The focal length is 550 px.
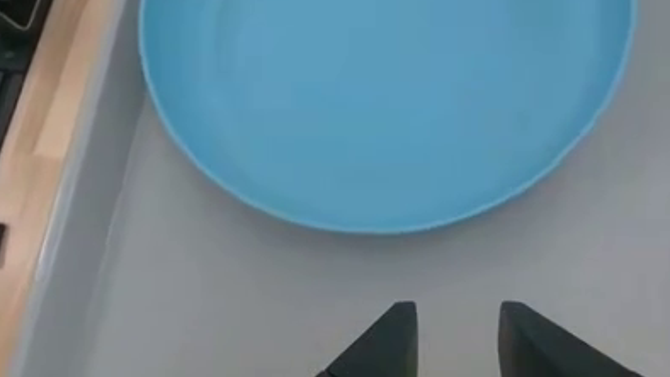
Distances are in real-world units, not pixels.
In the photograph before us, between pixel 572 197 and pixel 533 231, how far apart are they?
27 mm

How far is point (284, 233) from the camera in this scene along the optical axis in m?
0.292

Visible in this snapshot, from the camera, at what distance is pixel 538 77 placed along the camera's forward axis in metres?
0.282

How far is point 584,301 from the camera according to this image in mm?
251

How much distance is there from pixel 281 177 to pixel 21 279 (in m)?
0.154

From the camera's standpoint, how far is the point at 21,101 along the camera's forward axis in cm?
35.1

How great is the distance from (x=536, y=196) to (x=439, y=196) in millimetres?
51

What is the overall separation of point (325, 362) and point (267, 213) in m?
0.078

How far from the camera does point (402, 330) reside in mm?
88

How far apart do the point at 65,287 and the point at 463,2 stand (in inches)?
10.20

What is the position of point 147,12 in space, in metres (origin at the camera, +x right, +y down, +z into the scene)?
(-0.096, -0.091, 0.307)

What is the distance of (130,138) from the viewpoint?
32.5 centimetres

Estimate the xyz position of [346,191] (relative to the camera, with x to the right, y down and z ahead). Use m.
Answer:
(0.007, 0.002, 0.283)

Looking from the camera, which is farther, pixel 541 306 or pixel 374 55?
pixel 374 55

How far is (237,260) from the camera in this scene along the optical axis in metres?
0.293

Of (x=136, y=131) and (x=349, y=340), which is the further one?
(x=136, y=131)

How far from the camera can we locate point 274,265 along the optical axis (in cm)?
28.8

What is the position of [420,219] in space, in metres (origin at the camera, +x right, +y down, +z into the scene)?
(0.042, 0.015, 0.263)

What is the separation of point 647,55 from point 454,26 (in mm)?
105

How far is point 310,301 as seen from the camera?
279 mm
